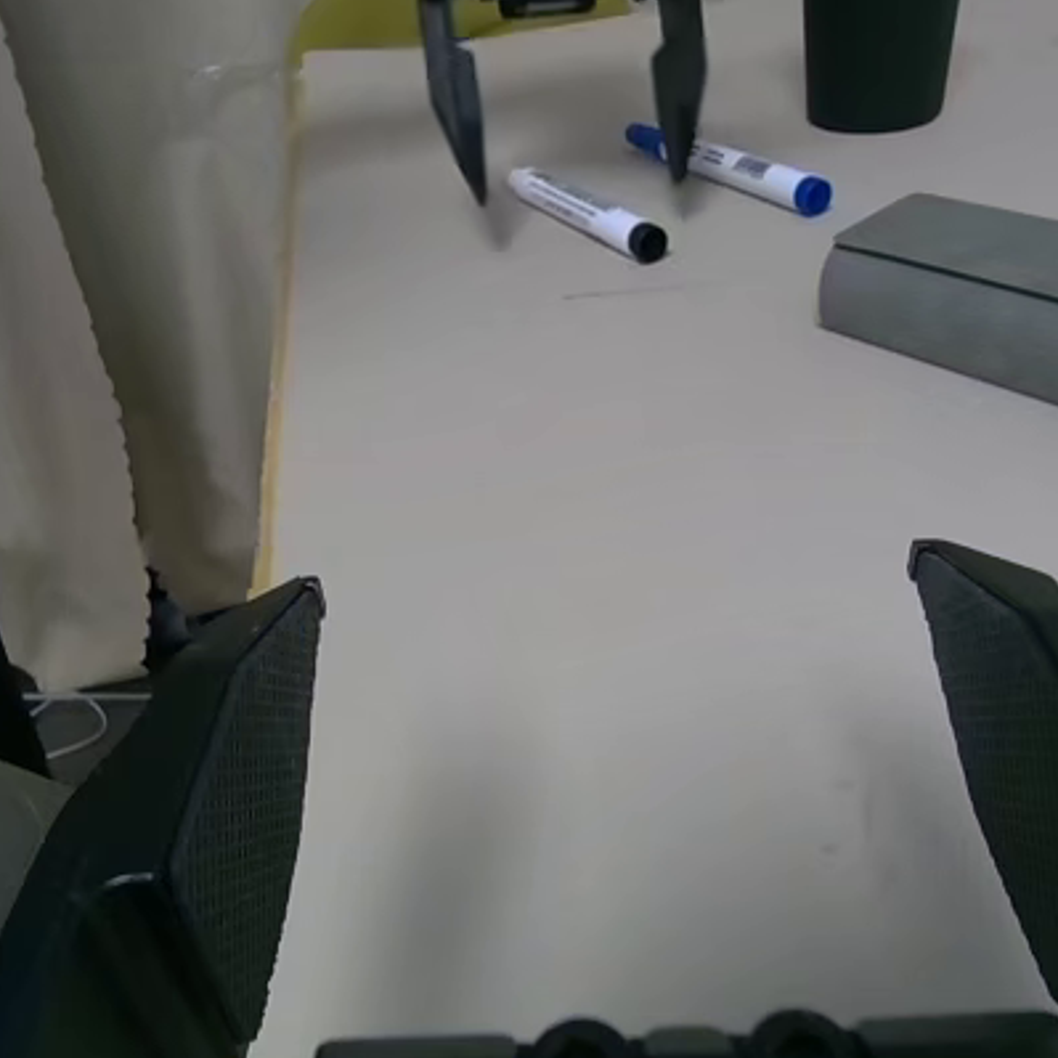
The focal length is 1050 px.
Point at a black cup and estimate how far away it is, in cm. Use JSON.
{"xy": [884, 14], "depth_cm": 44.8}
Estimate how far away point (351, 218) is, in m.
0.466
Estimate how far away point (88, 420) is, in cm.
120.5
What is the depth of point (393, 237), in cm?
44.2
